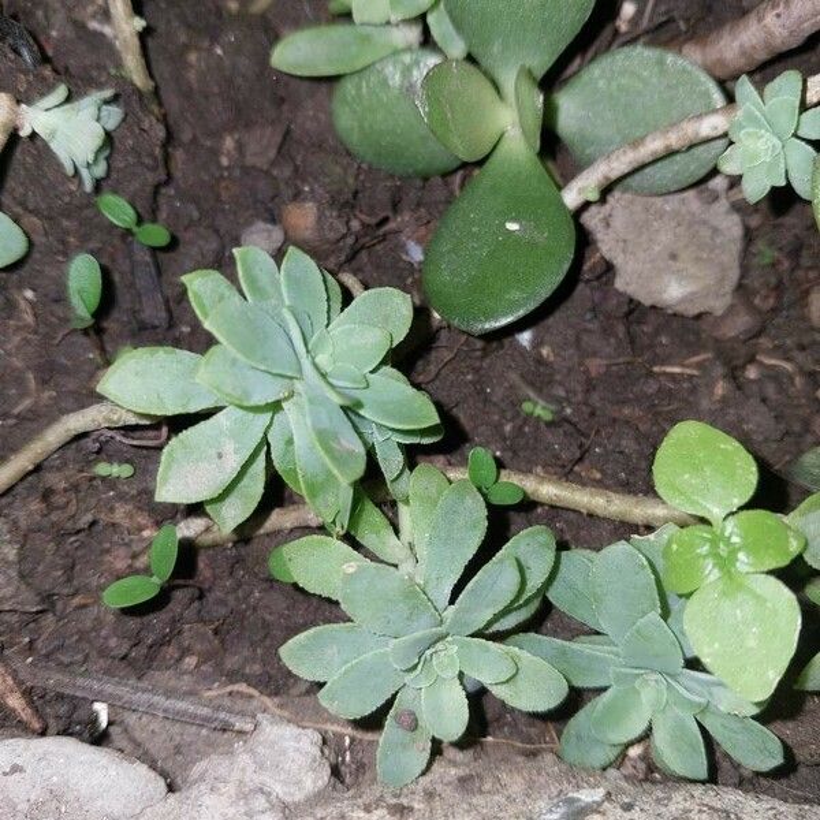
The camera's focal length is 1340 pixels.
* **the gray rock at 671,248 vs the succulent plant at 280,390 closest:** the succulent plant
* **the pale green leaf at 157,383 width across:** 0.012m
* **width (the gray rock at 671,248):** 0.040m
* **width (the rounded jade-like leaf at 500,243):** 0.029m
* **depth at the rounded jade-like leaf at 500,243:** 0.282m
